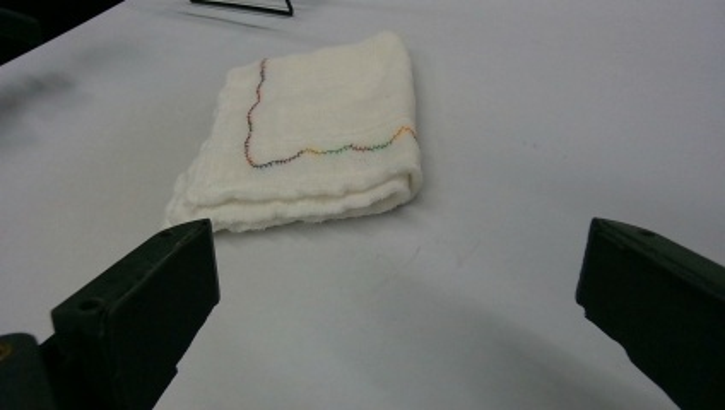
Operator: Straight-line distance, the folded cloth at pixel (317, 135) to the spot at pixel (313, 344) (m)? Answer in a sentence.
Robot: A string stretched from the folded cloth at pixel (317, 135) to the spot at pixel (313, 344) would measure 0.109 metres.
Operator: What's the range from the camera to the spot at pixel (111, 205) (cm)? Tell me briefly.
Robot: The depth of the spot at pixel (111, 205) is 23.3 centimetres.
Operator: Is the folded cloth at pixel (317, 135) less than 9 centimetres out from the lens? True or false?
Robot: False.
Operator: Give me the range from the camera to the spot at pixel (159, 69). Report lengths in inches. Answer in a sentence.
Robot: The spot at pixel (159, 69) is at a depth of 13.9 inches.
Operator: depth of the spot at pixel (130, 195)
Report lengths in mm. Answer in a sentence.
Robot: The estimated depth of the spot at pixel (130, 195) from the camera is 235 millimetres.
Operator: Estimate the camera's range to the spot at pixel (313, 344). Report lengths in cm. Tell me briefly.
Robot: The spot at pixel (313, 344) sits 14.4 centimetres from the camera.
